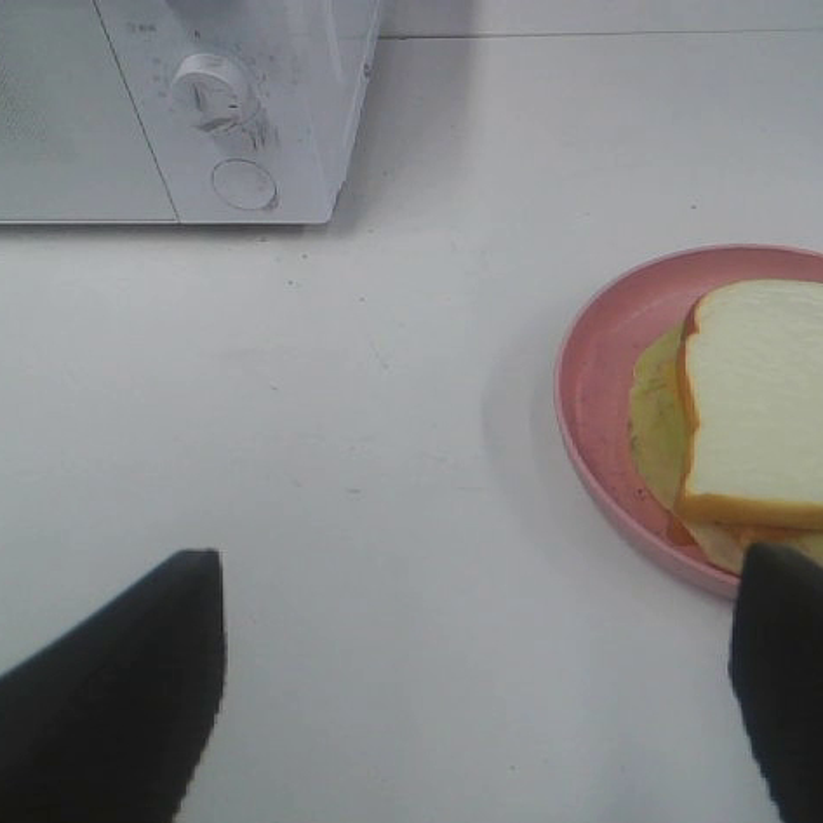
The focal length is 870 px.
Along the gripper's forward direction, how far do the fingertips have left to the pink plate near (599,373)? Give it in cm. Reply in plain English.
Along the tool axis, the pink plate near (599,373) sits beyond the tool tip by 32.3 cm.
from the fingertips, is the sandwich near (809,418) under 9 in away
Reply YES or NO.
NO.
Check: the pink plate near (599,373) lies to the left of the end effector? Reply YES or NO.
NO.
